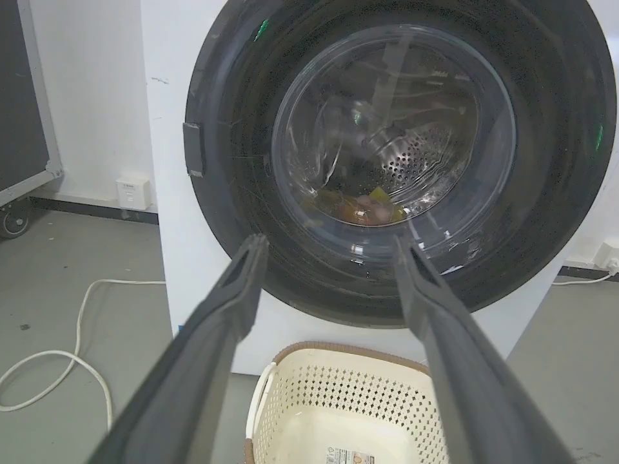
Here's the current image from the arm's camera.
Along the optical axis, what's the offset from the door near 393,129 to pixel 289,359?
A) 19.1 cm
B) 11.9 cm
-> B
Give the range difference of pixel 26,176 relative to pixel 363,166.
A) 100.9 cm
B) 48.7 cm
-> B
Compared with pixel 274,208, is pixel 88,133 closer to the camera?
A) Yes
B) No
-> B
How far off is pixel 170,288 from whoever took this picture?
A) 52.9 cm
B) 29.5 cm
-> A
